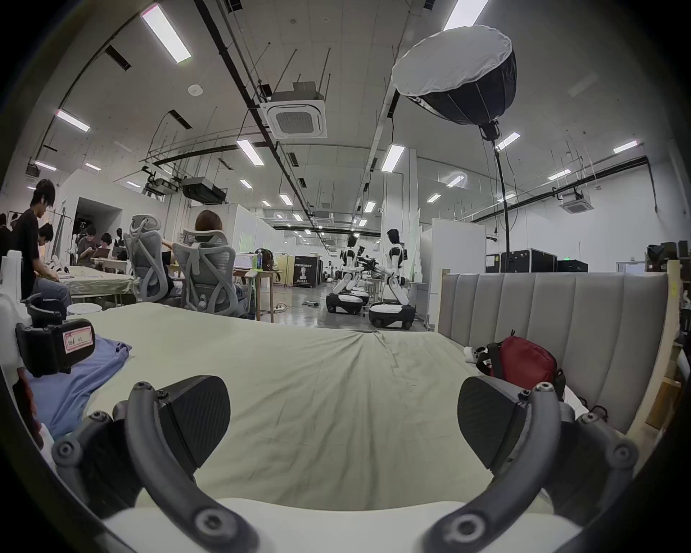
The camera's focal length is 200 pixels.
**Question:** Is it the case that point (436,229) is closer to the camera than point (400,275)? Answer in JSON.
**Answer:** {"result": true}

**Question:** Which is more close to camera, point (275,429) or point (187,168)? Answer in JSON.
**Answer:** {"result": "point (275,429)"}

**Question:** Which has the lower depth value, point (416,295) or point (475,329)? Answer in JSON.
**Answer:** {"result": "point (475,329)"}

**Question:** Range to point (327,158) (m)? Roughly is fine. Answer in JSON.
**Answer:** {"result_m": 6.3}

